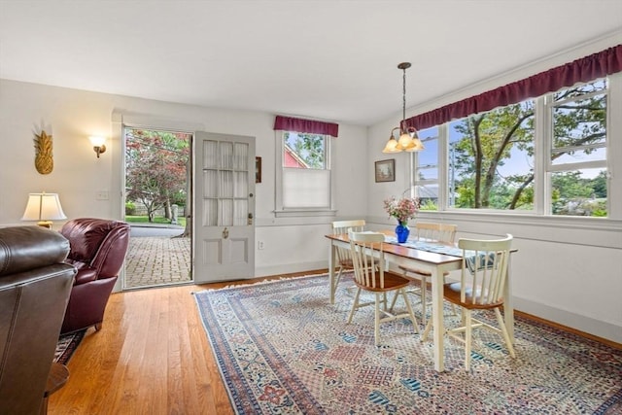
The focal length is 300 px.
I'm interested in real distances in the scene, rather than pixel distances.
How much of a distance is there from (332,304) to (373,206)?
2.36m

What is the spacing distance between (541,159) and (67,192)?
5.14 meters

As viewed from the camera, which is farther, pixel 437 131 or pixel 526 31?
pixel 437 131

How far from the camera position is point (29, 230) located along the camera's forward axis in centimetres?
96

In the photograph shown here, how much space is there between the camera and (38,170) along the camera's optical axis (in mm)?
3350

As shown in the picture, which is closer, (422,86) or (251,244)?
(422,86)

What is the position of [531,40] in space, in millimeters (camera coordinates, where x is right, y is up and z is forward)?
(1835, 1394, 2482)

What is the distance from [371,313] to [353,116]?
300 centimetres

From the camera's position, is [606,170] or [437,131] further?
[437,131]

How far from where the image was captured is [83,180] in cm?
357

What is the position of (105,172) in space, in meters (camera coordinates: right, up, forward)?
(-2.53, 0.43, 3.67)

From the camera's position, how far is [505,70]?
3043 mm

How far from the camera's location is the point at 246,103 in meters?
4.05

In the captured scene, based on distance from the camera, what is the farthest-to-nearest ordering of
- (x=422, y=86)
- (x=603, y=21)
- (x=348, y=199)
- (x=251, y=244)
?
(x=348, y=199)
(x=251, y=244)
(x=422, y=86)
(x=603, y=21)

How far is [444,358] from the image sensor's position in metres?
2.12

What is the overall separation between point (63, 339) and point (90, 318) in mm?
223

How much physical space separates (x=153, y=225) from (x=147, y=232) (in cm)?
121

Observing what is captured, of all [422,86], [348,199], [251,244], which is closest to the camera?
[422,86]

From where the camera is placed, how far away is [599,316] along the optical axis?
8.07 ft

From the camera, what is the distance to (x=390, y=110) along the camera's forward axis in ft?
14.4

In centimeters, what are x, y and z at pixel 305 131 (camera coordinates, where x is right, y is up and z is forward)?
(-8, 119, 468)

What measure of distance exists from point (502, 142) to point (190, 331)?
371 cm

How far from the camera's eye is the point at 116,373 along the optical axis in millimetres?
1965
